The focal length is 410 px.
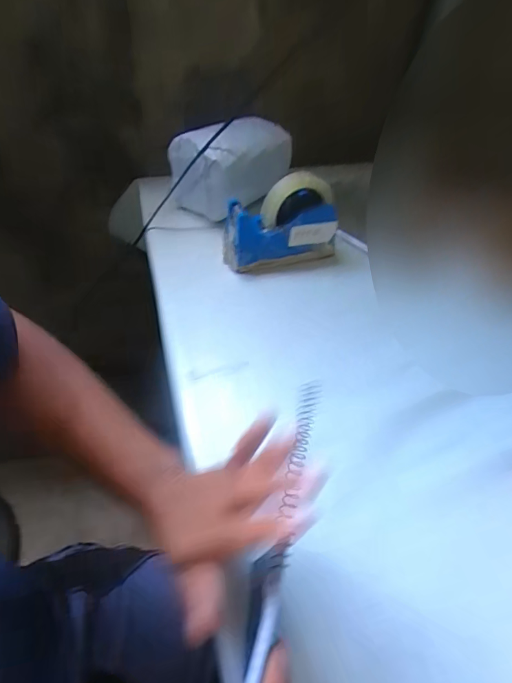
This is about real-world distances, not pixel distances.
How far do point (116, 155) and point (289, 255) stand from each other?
45.8cm

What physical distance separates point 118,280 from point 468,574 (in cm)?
92.9

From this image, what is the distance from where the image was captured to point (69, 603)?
0.39 meters

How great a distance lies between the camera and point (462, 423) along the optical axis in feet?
1.43

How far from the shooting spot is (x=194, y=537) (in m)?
0.26

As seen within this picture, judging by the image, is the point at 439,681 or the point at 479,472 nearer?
the point at 439,681

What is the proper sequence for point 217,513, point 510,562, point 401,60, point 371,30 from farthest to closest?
point 401,60
point 371,30
point 510,562
point 217,513

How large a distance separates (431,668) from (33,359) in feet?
1.25

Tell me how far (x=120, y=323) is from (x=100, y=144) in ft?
1.48

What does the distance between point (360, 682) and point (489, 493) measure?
20.8 cm

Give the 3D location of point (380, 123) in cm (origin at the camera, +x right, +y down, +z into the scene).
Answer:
(31.2, -54.8, 103.5)

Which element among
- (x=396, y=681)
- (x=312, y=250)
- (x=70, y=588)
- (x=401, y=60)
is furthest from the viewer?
(x=401, y=60)

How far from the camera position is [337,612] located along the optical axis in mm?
319

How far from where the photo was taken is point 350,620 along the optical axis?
1.040 ft

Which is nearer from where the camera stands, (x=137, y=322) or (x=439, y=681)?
(x=439, y=681)

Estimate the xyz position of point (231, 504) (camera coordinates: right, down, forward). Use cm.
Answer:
(-1.5, 9.9, 24.9)

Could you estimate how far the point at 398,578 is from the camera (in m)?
0.35

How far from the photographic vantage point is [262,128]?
67.9cm

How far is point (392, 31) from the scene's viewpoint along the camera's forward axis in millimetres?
780

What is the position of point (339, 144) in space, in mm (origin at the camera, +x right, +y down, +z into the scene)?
(217, -511, 1066)

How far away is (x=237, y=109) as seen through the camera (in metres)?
0.67

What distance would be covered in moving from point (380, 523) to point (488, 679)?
124 mm

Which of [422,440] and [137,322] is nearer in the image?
[422,440]
